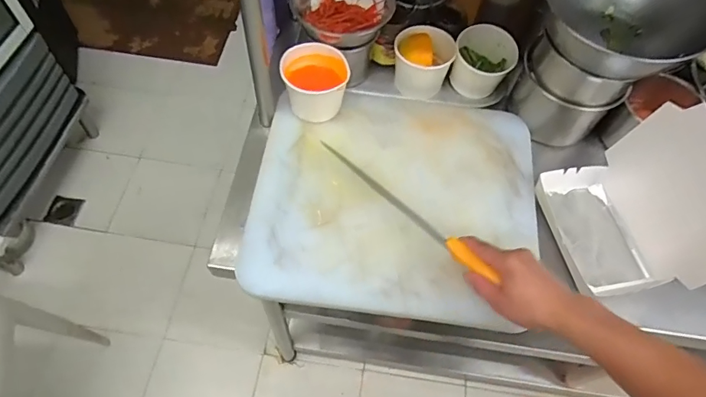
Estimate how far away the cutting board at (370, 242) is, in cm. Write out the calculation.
Edges: (252, 193), (538, 233)
Actual size: about 40.8 cm
Size in the image = sqrt((538 - 252)^2 + (233 - 193)^2) = 289 px
Focal length: about 460 px
Depth = focal length * actual size / size in the image = 460 * 40.8 / 289 = 64.9 cm
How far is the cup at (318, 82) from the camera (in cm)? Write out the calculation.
Edges: (314, 42), (314, 122)
Actual size: about 11.7 cm
Size in the image = 122 - 42 = 80 px
Depth = focal length * actual size / size in the image = 460 * 11.7 / 80 = 67.3 cm
